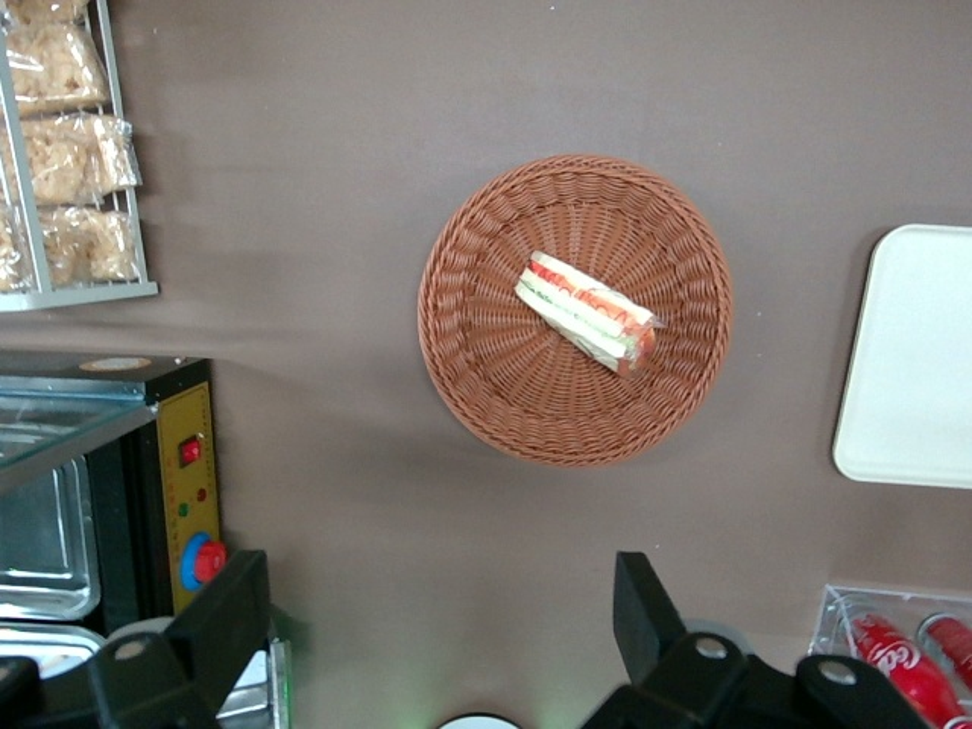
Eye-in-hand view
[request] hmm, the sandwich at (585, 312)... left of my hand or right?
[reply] The answer is right.
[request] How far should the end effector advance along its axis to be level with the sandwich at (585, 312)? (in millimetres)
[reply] 358mm along the approach axis.
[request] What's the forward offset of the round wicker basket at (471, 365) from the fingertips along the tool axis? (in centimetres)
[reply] It's 44.4cm.
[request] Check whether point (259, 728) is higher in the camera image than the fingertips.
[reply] No.
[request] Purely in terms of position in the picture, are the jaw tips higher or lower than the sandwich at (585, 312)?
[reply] The jaw tips are lower in the picture.
